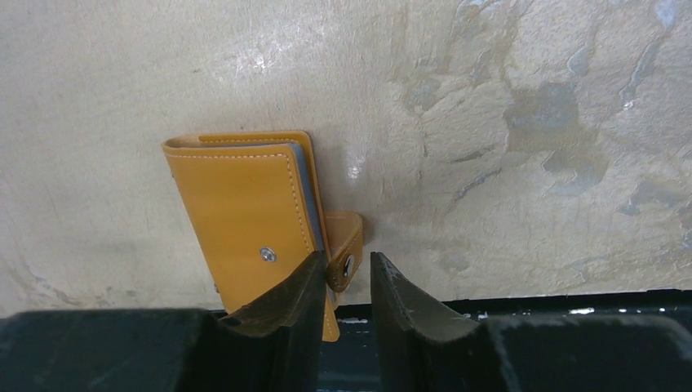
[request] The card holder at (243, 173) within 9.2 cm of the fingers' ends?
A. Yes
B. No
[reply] A
